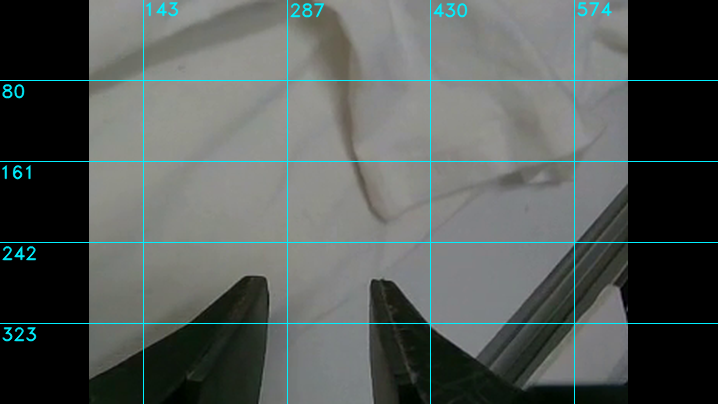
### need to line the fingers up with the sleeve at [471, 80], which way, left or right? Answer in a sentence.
Relative to my fingers, the sleeve at [471, 80] is on my right.

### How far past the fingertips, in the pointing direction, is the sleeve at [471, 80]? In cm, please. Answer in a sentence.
Along the gripper's pointing direction, the sleeve at [471, 80] lies ahead of the fingertips by 12.8 centimetres.

